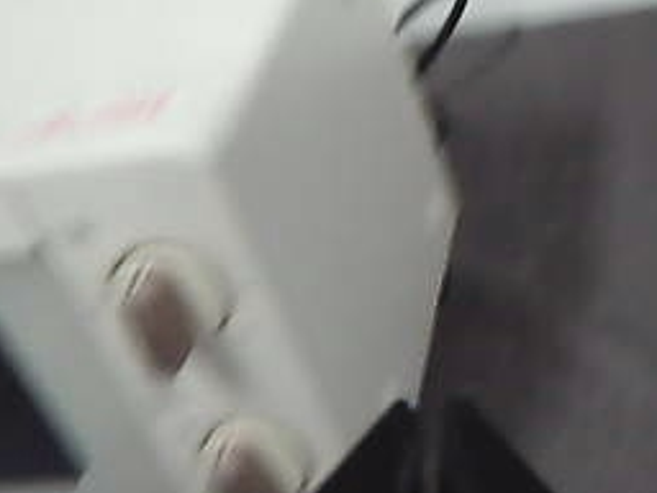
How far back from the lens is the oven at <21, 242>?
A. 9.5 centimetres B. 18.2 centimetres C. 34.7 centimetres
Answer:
C
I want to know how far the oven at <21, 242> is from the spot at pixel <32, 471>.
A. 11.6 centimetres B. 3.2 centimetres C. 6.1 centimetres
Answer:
A
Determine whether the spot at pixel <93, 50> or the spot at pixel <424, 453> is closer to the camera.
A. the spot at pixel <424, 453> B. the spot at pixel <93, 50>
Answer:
B
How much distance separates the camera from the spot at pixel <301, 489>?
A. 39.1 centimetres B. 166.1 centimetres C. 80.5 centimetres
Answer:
A
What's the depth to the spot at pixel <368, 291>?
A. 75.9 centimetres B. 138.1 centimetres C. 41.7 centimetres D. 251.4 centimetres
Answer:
C
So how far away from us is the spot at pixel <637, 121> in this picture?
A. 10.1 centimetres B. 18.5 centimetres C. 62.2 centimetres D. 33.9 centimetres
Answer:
C
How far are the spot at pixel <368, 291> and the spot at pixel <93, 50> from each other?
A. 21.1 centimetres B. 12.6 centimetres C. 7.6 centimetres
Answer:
B
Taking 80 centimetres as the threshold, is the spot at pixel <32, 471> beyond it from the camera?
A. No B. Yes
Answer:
A
